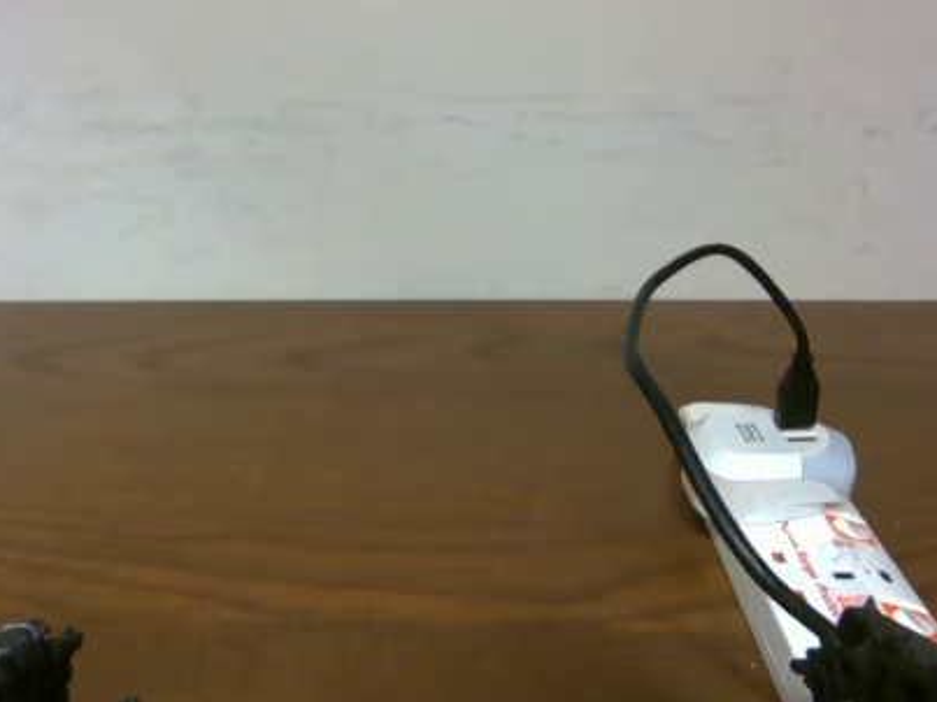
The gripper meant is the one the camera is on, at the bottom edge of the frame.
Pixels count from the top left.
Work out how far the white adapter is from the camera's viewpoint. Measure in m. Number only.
0.331
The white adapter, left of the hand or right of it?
right
